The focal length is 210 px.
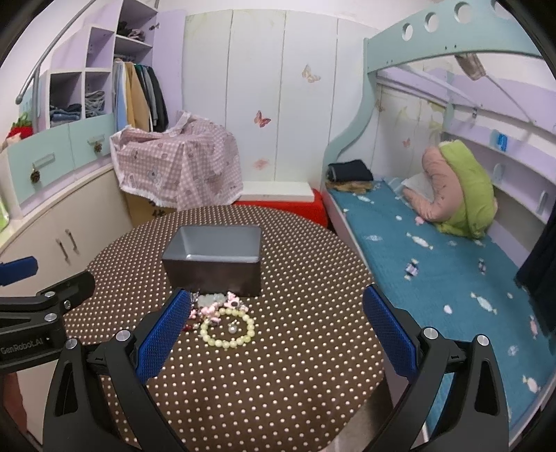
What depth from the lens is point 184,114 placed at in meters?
1.29

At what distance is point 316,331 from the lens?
0.25m

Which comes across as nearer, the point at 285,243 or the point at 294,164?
the point at 285,243

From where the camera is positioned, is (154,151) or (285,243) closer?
(285,243)

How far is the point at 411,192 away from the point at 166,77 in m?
2.01

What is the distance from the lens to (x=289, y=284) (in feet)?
1.07

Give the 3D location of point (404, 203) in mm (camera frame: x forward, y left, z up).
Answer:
(1354, -951, 204)

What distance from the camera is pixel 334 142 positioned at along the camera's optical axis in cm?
153.7

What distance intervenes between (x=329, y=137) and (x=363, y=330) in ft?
5.21

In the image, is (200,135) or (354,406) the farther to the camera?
(200,135)

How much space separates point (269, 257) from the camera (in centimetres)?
38.6

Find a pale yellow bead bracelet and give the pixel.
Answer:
(227, 344)

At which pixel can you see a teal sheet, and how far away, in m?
(451, 271), 0.731 m

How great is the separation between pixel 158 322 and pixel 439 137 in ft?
7.43

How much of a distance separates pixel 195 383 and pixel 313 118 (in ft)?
5.55

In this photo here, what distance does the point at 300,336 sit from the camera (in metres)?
0.25

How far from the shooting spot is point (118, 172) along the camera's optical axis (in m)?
0.88

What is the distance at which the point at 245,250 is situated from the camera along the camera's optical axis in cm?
37.7

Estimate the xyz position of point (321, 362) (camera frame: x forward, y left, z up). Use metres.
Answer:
(0.212, -0.055, -0.153)
